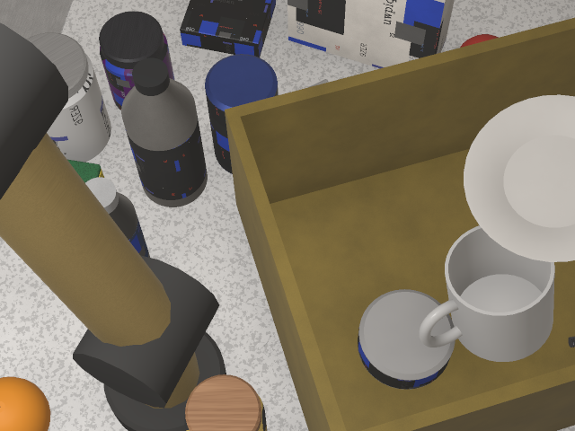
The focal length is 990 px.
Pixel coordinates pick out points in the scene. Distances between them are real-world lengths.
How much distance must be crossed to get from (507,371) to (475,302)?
68 mm

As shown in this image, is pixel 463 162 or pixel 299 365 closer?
pixel 299 365

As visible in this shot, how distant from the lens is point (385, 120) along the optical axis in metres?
0.901

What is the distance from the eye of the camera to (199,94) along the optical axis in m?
1.038

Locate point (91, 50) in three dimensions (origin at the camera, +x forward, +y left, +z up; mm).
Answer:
(1065, 210, 177)

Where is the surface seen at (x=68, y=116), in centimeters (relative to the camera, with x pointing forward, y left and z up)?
(92.1, 20.3, 9.2)

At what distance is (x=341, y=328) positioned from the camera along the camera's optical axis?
3.000 feet

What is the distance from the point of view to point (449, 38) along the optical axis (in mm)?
1067

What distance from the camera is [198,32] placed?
1.040 m

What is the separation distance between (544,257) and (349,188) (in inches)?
9.28

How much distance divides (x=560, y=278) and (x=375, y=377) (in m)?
0.203

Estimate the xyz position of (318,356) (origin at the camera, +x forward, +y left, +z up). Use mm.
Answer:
(727, -23, -104)

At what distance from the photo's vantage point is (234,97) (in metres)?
0.889

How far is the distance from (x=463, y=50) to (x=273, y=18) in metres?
0.294

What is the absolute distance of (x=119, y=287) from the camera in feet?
2.214

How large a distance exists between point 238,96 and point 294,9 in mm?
172

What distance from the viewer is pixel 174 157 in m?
0.896

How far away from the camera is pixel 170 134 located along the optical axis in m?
0.864

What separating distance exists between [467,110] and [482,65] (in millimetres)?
70
